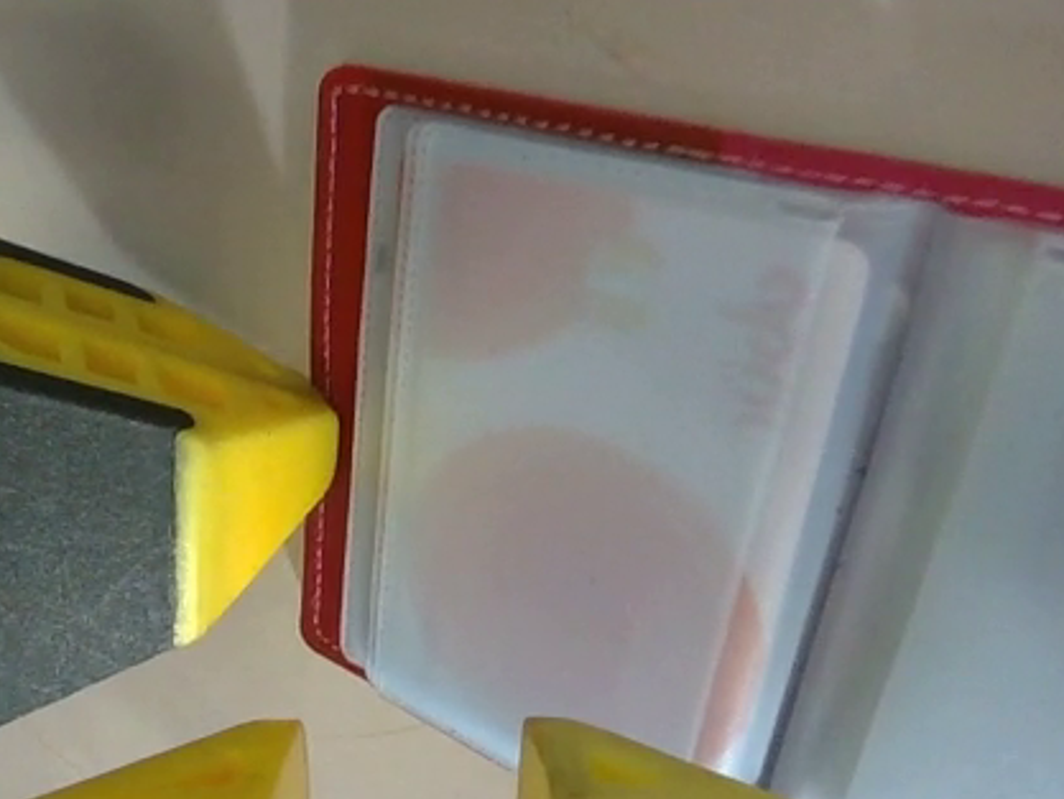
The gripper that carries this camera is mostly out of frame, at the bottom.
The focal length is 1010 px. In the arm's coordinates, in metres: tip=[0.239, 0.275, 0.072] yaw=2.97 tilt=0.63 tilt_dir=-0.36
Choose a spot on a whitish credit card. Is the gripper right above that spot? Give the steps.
Whitish credit card: pixel (611, 491)
Where the gripper would land: (628, 566)
Error right in the image ≈ -0.004 m
Error up in the image ≈ 0.010 m
Image right, in the arm's axes = (cos(yaw), sin(yaw)) = (cos(2.97), sin(2.97)) = (-0.985, 0.171)
Image up, in the arm's axes = (-sin(yaw), cos(yaw)) = (-0.171, -0.985)
Move = error right × image right + error up × image up = -0.004 × (-0.985, 0.171) + 0.010 × (-0.171, -0.985) = (0.002, -0.011) m
Target = tip + move = (0.239, 0.275) + (0.002, -0.011) = (0.241, 0.264) m
Distance to move = √(0.002² + (-0.011)²) = 0.011 m
Lined up (within 0.02 m)? 0.011 < 0.02, so yes
